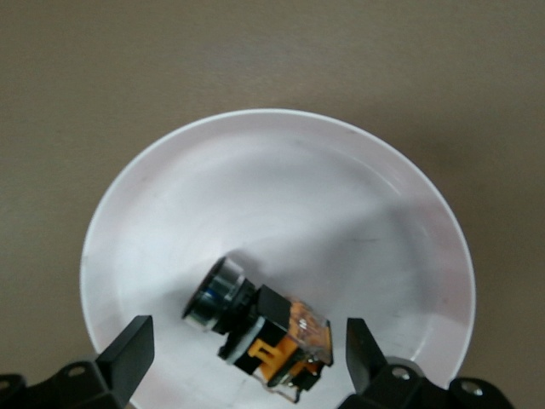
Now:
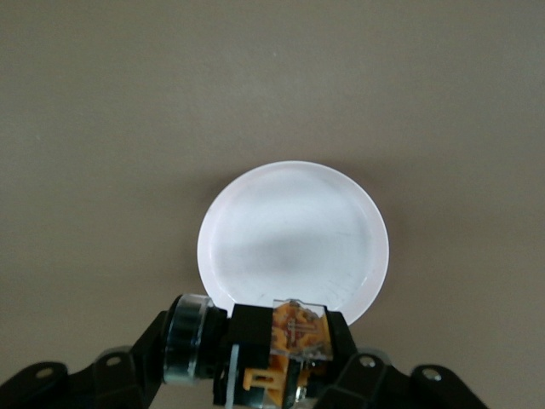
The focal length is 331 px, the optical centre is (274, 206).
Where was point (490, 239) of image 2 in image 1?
out of view
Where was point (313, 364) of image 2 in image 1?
moved
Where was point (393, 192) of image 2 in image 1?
[448, 128]
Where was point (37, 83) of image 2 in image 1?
out of view
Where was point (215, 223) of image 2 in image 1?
[114, 277]
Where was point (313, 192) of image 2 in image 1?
[280, 174]
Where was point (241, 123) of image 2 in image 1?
[104, 75]
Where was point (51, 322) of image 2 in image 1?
out of view
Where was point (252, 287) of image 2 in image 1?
[221, 372]
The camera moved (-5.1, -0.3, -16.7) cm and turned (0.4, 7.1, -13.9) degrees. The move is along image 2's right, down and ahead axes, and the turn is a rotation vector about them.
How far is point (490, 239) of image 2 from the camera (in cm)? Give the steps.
Match in image 1: out of view, so can't triangulate
Estimated depth ≈ 33.1 cm
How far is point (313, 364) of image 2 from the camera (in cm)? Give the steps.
Match in image 1: it moved, so can't triangulate
Estimated depth ≈ 11.9 cm
